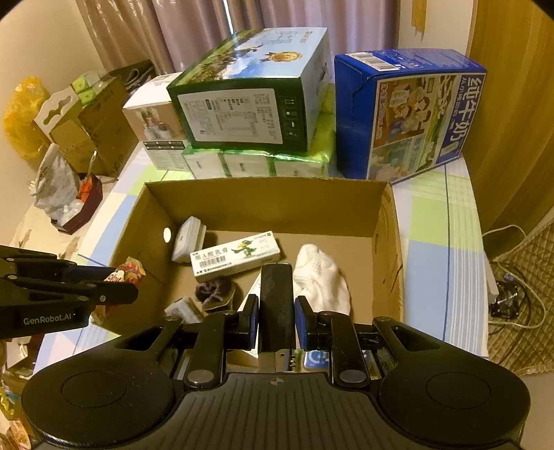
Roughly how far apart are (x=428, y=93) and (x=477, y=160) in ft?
1.123

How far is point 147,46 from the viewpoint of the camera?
106.9cm

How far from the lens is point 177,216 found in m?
0.405

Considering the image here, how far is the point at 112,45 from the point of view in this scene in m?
1.115

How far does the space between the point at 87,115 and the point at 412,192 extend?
1.246m

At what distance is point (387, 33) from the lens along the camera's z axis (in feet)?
2.782

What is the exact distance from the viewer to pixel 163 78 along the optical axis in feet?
1.403

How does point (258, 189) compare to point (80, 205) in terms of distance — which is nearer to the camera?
point (258, 189)

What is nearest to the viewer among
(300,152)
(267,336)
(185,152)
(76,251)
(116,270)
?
(267,336)

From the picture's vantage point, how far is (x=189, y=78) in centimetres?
30.5

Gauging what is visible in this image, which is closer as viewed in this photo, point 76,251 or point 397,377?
point 397,377

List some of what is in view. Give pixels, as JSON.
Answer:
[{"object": "blue pack", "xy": [315, 360]}]

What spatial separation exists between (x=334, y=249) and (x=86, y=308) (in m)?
0.337

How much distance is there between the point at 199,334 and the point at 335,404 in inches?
1.91

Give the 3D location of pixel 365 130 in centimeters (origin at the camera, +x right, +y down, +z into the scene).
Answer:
(12.3, -15.2, 32.4)

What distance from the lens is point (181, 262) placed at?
0.396m

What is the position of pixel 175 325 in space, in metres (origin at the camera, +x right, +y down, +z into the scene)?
(-0.036, 0.030, 0.083)

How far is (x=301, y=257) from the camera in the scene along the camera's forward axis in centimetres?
33.3
